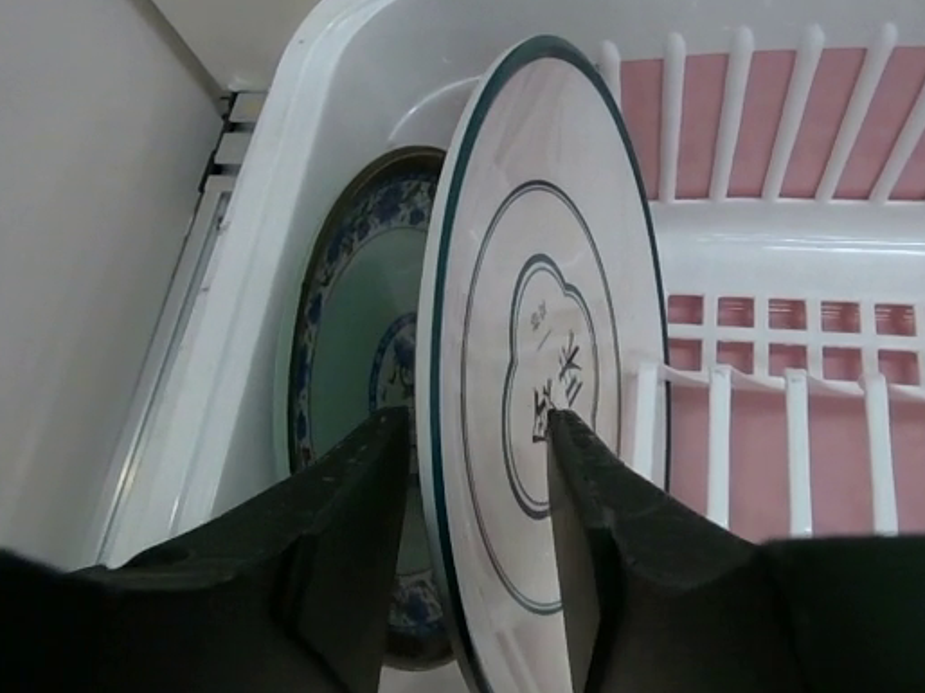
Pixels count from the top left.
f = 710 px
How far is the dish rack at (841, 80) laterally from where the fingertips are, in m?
0.113 to the right
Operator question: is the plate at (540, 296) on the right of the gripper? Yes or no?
Yes.
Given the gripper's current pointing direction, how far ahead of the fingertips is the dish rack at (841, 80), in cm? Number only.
11.9
